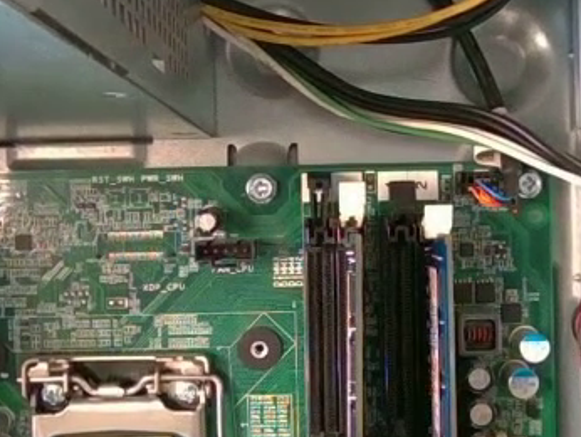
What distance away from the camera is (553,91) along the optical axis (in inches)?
7.36

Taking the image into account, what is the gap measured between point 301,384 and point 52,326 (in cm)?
6.9

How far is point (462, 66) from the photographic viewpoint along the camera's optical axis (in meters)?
0.187

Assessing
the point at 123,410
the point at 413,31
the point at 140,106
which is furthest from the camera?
the point at 123,410

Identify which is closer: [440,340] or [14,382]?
[440,340]

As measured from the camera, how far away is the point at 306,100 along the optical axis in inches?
7.41

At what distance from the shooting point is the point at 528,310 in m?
0.179

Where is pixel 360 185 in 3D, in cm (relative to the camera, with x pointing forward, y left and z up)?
(16.3, -1.7, 0.8)

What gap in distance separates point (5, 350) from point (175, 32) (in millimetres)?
102

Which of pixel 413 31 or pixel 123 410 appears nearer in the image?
pixel 413 31

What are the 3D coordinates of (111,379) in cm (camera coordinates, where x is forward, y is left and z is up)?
(18.1, 4.8, -4.3)

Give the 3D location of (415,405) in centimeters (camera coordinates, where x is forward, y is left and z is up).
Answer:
(16.7, -3.1, -4.7)

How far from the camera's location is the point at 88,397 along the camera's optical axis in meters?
0.179

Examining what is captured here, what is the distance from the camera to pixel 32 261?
18.3cm

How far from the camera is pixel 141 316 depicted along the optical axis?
18.2cm

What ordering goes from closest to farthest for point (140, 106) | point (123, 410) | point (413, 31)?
point (140, 106)
point (413, 31)
point (123, 410)

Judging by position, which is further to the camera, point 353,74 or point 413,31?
point 353,74

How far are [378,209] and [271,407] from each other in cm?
6.2

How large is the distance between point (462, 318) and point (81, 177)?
109mm

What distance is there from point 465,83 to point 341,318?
0.251 ft

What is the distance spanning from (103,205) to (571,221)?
0.429 feet

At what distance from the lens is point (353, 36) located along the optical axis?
15.6 centimetres

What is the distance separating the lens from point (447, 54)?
0.614ft
